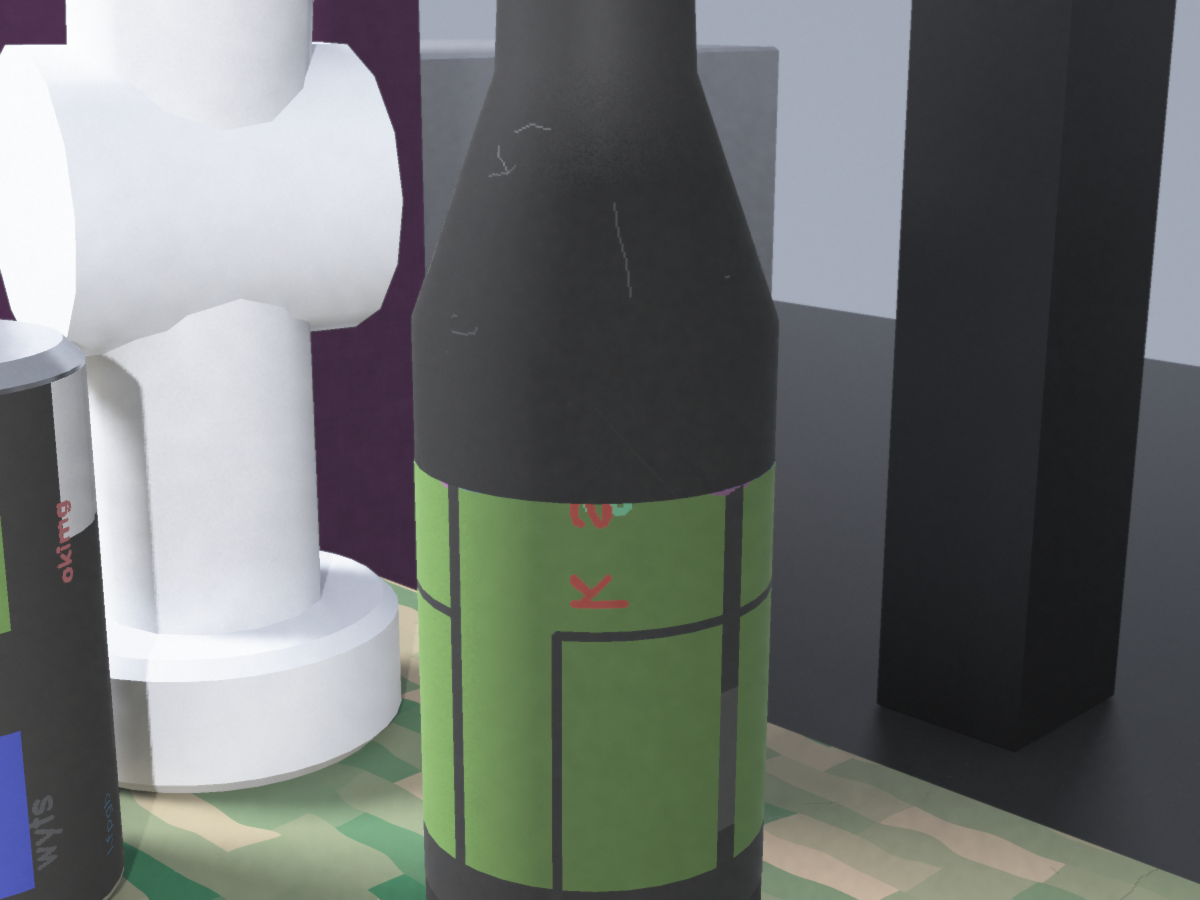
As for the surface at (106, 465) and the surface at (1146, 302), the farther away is the surface at (1146, 302).
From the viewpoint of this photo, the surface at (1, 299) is 118.8 centimetres away.
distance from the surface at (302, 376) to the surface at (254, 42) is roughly 8.5 centimetres
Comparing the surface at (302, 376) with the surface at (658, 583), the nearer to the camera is the surface at (658, 583).
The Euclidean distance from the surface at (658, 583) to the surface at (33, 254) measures 21.3 centimetres.
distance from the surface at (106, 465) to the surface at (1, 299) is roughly 84.0 centimetres
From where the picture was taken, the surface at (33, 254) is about 39.6 centimetres away.
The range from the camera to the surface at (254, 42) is 38.1 centimetres.
